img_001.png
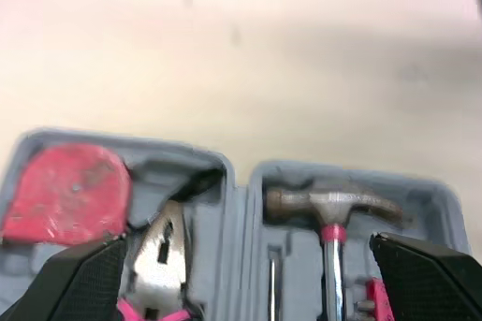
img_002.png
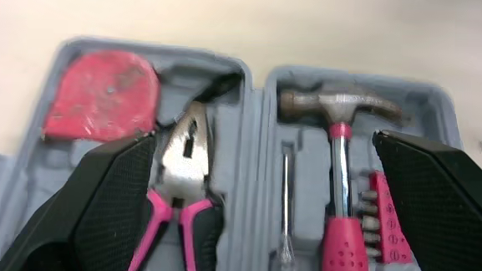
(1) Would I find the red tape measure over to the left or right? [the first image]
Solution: left
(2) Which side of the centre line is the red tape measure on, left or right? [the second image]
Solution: left
